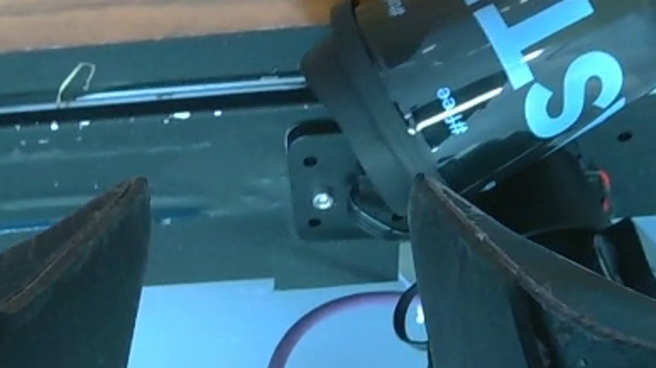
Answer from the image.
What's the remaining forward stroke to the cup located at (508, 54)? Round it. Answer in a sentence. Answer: Along the gripper's pointing direction, the cup located at (508, 54) lies ahead of the fingertips by 6 cm.
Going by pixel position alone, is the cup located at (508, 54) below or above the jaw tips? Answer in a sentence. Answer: The cup located at (508, 54) appears above the jaw tips in the photo.
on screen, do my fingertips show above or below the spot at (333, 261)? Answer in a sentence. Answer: The fingertips appear above the spot at (333, 261) in the image.
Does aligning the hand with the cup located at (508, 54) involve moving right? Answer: yes
